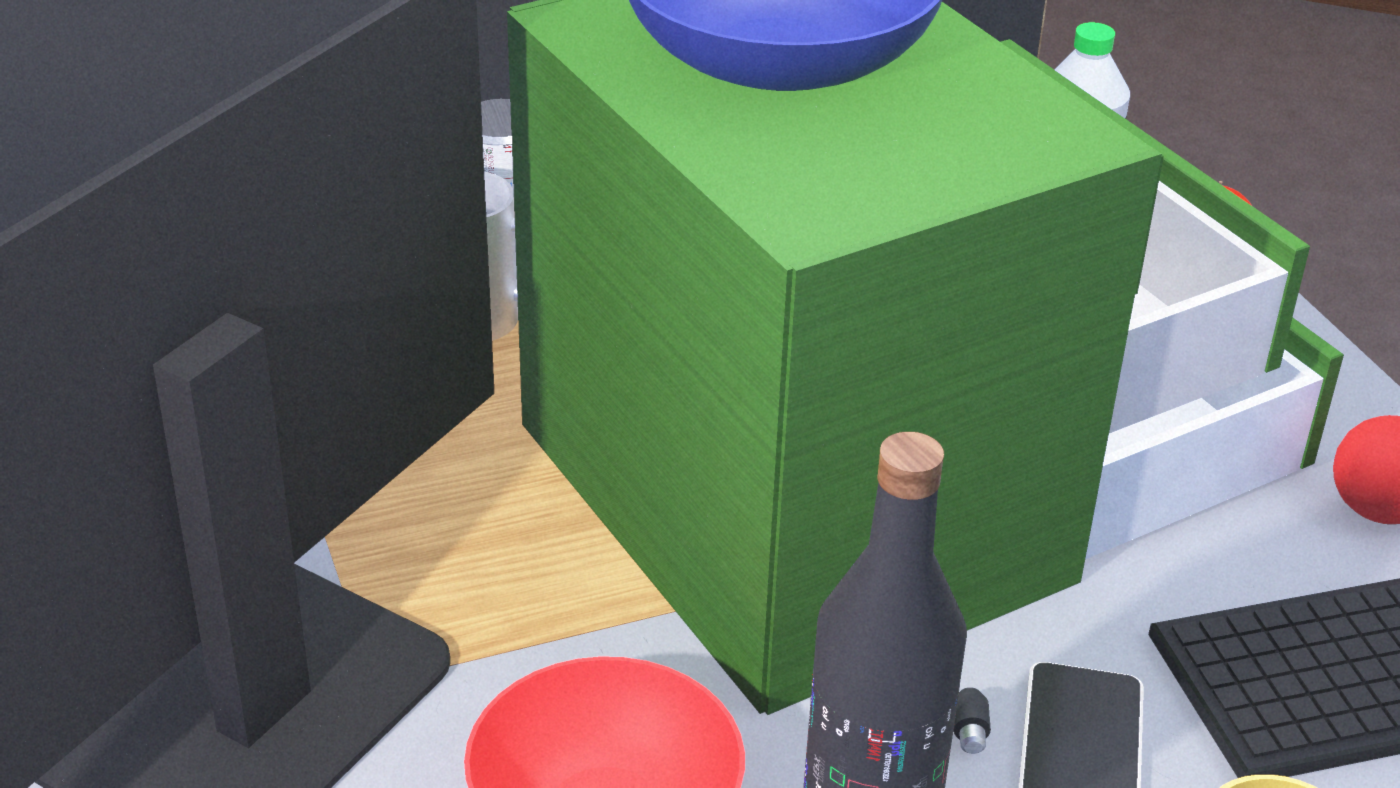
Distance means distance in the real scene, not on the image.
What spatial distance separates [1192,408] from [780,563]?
44.7cm

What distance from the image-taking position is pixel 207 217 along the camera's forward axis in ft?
3.410

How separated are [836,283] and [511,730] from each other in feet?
1.097

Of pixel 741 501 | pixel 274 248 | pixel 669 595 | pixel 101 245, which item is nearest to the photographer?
pixel 101 245

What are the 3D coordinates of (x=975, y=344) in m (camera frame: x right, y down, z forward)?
(0.155, -0.028, 1.148)

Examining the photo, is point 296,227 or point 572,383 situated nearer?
point 296,227

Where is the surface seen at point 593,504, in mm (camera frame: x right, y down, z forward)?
(-72, 75, 1380)

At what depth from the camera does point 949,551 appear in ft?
4.083

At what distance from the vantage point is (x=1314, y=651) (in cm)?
127.2

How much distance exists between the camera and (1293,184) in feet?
11.440

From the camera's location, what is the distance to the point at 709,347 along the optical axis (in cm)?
114.9

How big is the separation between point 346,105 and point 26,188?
635 mm

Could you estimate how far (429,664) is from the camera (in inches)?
49.33

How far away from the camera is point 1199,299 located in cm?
126.3

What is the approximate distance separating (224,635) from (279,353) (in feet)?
0.528

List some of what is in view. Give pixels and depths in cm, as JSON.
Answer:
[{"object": "bottle", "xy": [889, 642], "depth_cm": 100.4}]

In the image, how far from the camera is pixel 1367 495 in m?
1.363

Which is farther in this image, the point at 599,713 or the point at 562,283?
the point at 562,283
